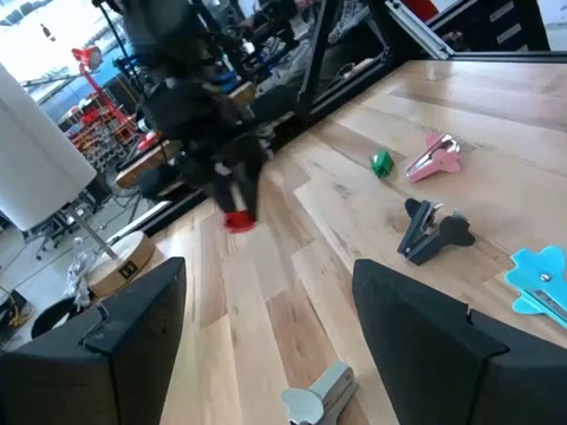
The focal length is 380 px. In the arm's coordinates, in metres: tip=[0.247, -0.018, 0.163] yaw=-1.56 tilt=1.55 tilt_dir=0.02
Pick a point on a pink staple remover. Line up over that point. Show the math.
Pink staple remover: pixel (440, 158)
Going straight down, the gripper lands: below the picture
Error right in the picture ≈ 0.142 m
Error up in the picture ≈ 0.279 m
Picture right, in the arm's axes = (cos(yaw), sin(yaw)) = (cos(-1.56), sin(-1.56)) = (0.011, -1.000)
Picture up, in the arm's axes = (-sin(yaw), cos(yaw)) = (1.000, 0.011)
Move = error right × picture right + error up × picture up = 0.142 × (0.011, -1.000) + 0.279 × (1.000, 0.011) = (0.281, -0.139) m
New position = tip + move = (0.247, -0.018) + (0.281, -0.139) = (0.528, -0.157) m
Distance to move = √(0.281² + (-0.139)²) = 0.313 m
Lined up already (within 0.02 m)? 0.313 ≥ 0.02, so no
